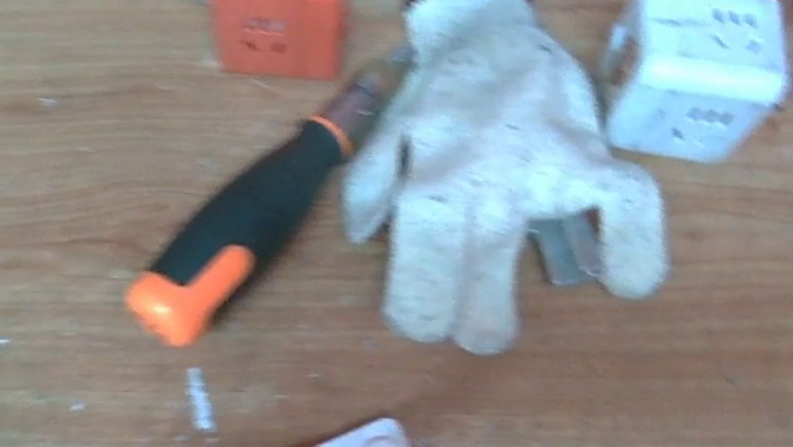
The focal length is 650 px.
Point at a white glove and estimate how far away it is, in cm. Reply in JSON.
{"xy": [487, 146], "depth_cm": 25.7}
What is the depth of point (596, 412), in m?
0.261
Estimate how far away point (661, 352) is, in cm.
27.1
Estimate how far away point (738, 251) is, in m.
0.289
